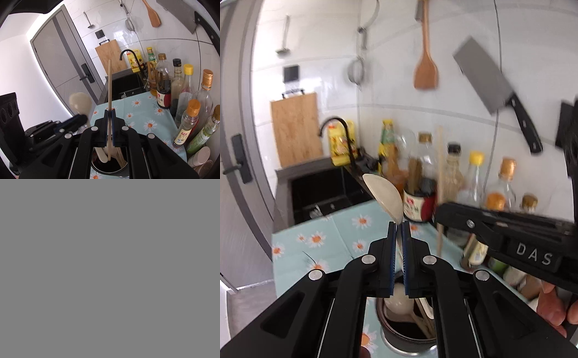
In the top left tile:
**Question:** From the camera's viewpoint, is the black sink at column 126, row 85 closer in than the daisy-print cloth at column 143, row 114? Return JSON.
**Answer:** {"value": false}

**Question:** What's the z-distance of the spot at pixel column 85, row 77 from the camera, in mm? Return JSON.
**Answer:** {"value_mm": 1068}

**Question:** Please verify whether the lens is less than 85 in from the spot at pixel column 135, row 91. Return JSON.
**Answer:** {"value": true}

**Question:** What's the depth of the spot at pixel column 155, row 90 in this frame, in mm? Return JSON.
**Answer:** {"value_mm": 443}

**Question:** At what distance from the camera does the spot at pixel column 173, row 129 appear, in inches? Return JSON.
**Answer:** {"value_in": 9.6}

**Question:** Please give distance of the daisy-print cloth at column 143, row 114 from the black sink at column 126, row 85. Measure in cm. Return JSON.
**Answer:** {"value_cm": 59.8}

